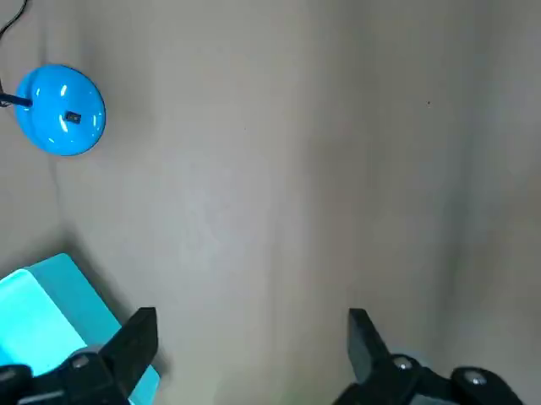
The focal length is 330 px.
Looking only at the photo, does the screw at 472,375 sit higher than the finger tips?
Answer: no
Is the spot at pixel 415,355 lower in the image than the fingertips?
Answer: yes
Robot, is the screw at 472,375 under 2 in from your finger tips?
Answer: no
